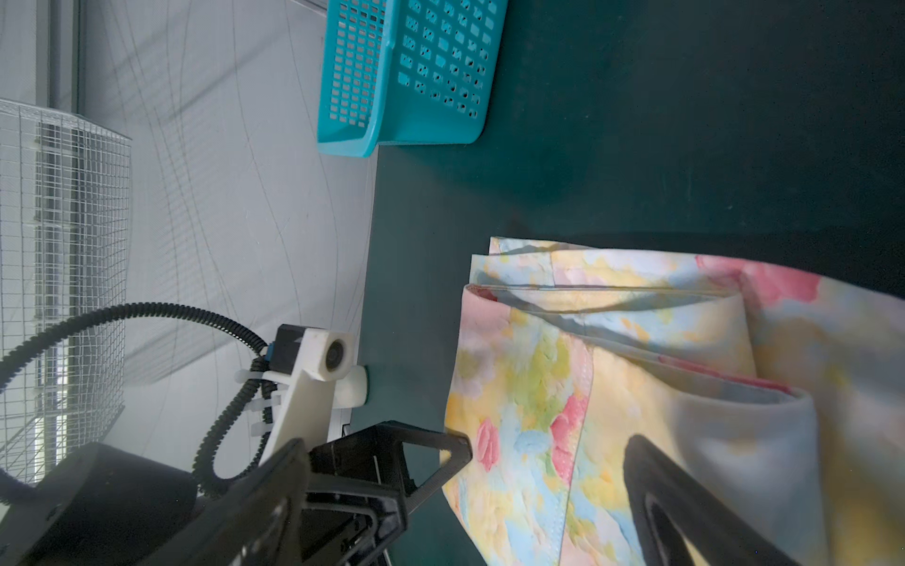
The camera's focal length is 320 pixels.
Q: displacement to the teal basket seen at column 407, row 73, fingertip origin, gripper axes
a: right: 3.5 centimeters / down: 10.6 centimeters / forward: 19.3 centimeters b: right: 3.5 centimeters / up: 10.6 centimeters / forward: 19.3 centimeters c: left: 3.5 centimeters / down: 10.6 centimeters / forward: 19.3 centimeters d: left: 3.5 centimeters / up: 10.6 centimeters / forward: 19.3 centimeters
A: d
